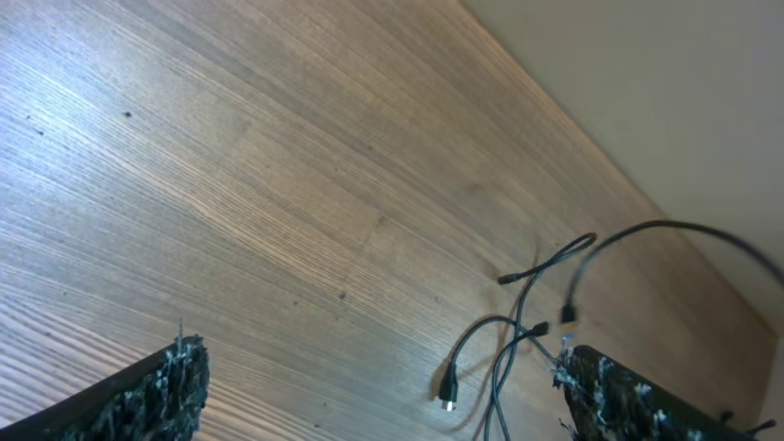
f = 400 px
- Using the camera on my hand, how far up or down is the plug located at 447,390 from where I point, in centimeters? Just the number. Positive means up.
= -31.7
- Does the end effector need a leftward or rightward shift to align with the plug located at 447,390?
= right
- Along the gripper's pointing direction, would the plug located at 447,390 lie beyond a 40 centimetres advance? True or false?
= False
